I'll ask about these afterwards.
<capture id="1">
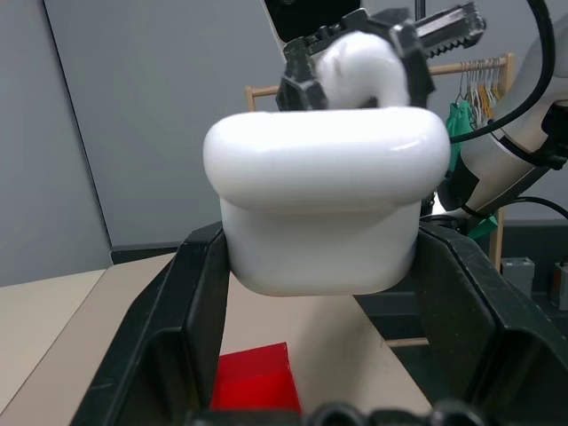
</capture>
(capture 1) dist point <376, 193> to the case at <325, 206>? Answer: 11 millimeters
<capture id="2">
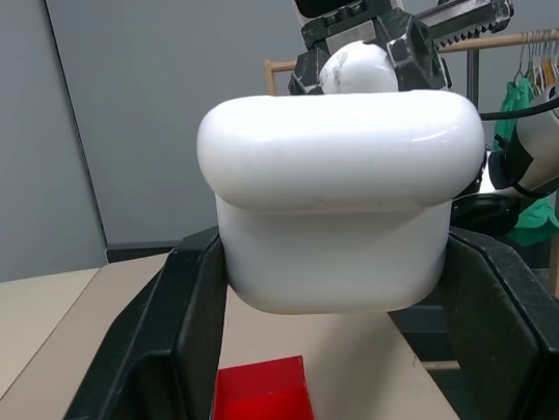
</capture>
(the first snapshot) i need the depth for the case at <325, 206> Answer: 72 millimeters
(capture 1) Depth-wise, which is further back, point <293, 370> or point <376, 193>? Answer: point <293, 370>
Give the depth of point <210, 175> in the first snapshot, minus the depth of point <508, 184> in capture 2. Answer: -275 millimeters
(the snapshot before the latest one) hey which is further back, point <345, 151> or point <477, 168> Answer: point <477, 168>
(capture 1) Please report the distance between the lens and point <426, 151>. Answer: 66 millimeters
